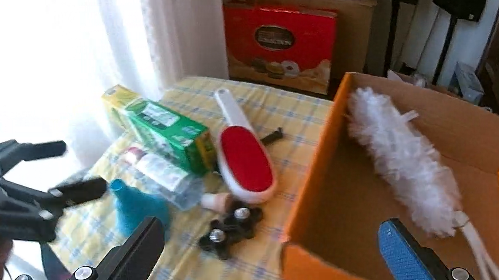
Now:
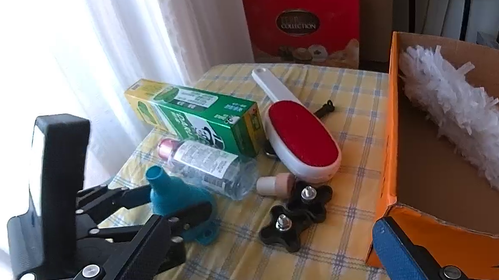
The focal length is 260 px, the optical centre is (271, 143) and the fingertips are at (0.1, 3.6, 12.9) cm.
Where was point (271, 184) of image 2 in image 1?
[212, 201]
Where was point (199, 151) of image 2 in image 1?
[157, 164]
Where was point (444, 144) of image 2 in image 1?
[378, 181]
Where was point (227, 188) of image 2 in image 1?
[176, 199]
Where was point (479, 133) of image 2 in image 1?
[407, 179]
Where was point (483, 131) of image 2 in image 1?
[411, 179]
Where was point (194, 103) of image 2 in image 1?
[157, 120]
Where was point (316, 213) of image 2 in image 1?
[246, 230]
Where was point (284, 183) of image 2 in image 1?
[223, 202]
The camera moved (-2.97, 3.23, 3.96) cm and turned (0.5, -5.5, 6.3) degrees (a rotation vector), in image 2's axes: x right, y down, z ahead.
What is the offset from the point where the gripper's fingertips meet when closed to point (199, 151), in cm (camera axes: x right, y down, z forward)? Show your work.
Same point in image 1: (157, 164)
Lens distortion: too large to triangulate
Depth by eye ~ 25.4 cm
Right of the camera ~ -7.2 cm
Down from the camera ~ 0.8 cm
Offset = (right, down, depth) - fingertips = (-7.2, 0.8, 25.4) - (0.1, 3.6, 12.9) = (-7.3, -2.8, 12.5) cm
Between the fingers? no
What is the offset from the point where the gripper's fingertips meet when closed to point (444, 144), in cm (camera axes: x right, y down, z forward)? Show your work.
Same point in image 1: (378, 181)
Lens distortion: too large to triangulate
Depth by eye ~ 24.6 cm
Right of the camera ~ 19.4 cm
Down from the camera ~ 0.1 cm
Offset = (right, down, depth) - fingertips = (19.4, 0.1, 24.6) - (0.1, 3.6, 12.9) = (19.3, -3.5, 11.7) cm
Between the fingers? no
